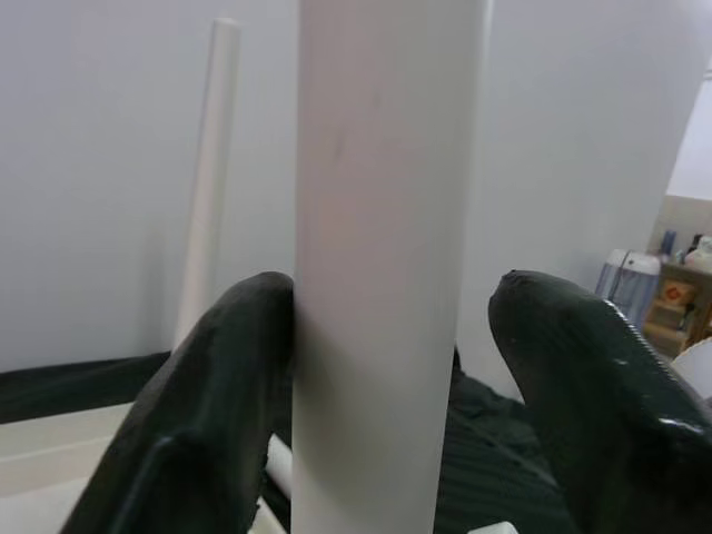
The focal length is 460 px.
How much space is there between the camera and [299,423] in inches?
3.74

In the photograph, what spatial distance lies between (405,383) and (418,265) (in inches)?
0.87

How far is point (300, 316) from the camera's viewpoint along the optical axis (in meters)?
0.085

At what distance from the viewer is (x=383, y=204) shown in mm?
74

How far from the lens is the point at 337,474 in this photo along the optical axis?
3.39 inches

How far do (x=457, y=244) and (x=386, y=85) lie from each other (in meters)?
0.029

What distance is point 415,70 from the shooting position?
0.069 meters

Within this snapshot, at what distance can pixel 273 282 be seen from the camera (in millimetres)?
91

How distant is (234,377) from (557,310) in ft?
0.176

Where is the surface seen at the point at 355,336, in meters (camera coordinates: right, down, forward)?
(-0.001, 0.013, 0.080)

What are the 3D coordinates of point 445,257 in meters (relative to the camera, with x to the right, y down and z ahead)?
(0.015, -0.001, 0.076)

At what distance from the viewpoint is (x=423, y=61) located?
0.225 ft

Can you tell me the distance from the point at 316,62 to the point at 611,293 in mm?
1146

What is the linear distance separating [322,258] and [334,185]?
0.013 meters

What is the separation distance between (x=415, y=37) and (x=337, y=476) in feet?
0.259

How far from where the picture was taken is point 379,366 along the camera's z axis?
0.264 ft

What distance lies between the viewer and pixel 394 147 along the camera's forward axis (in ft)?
0.236

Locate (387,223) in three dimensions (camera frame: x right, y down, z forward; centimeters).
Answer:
(0.5, -0.7, 7.4)
